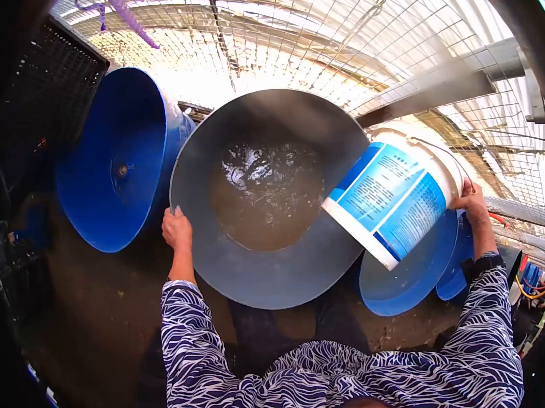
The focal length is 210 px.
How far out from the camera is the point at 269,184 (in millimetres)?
884

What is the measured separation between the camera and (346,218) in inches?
14.61

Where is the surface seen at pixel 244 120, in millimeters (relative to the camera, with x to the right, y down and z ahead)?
(-130, -362, 851)

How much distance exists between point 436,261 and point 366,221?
0.822 metres

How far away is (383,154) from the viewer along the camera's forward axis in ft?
1.185

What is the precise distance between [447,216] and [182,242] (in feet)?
3.727

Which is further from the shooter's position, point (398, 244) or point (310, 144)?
point (310, 144)

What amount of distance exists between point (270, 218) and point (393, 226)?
613 mm

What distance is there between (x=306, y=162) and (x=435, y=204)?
63.4 cm

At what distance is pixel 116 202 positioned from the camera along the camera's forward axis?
82.1 centimetres

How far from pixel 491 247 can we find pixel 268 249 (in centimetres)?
87.3

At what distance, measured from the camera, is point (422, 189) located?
312mm

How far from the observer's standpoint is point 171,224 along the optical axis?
0.440 metres

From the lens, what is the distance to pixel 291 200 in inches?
35.59

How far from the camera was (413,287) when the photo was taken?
0.756m

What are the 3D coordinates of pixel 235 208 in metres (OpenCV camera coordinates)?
(-0.160, 0.022, 0.902)

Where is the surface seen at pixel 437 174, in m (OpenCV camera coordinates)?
(0.313, -0.058, 0.305)

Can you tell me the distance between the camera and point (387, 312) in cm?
65.2

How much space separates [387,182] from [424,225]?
0.399 feet
